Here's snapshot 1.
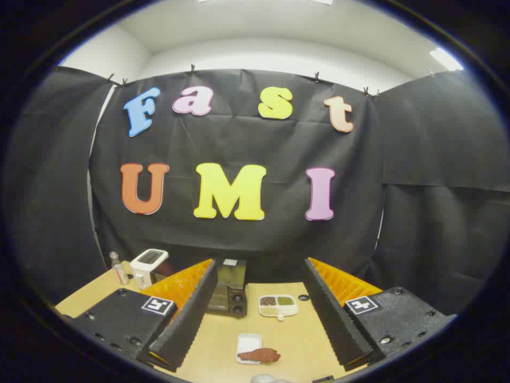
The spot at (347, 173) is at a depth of 830 mm.
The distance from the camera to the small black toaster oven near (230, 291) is 447 mm.
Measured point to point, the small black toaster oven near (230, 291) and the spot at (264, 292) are 317 mm apart.
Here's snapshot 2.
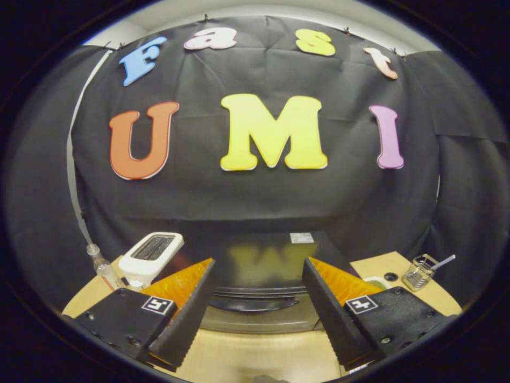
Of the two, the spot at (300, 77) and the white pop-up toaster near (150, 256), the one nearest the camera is the white pop-up toaster near (150, 256).
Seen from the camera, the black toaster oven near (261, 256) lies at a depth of 300 mm.
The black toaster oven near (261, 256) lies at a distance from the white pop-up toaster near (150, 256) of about 260 mm.
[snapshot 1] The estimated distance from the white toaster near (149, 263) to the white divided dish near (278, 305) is 581 mm.
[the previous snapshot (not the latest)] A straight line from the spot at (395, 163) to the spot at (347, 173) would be 355 mm long.
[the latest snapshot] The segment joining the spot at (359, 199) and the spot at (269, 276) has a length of 487 mm.
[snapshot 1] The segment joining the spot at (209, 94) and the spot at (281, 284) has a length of 1243 mm.
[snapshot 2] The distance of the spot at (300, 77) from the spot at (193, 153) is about 497 mm.
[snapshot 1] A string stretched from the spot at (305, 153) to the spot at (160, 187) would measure 772 mm.
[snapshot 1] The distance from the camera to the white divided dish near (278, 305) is 553 mm.
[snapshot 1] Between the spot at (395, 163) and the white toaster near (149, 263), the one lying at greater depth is the spot at (395, 163).
